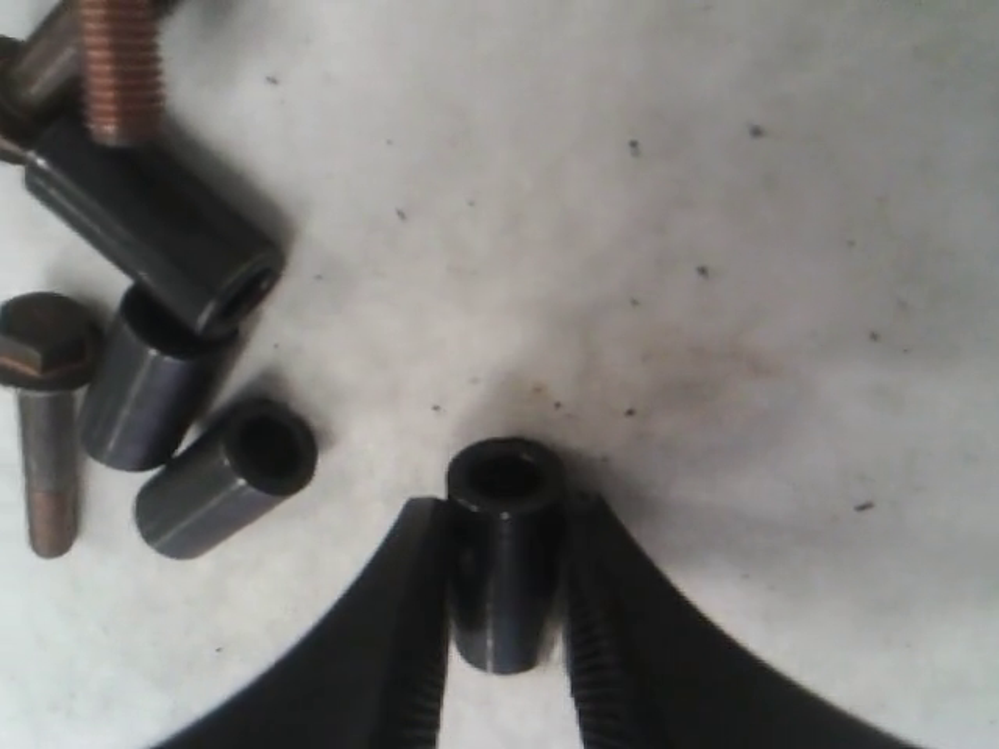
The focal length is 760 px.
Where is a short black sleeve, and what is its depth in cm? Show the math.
Location: (503, 601)
Edge pixels: (505, 437), (505, 674)
Apparent size = 674 - 437 = 237 px
Actual size ≈ 3.7 cm
Distance = focal length · actual size / apparent size = 760 · 3.7 / 237 = 11.9 cm
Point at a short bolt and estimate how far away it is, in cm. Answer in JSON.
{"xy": [47, 420], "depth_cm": 14.8}
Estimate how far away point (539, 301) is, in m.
0.108
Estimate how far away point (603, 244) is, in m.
0.101
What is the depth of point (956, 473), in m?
0.097
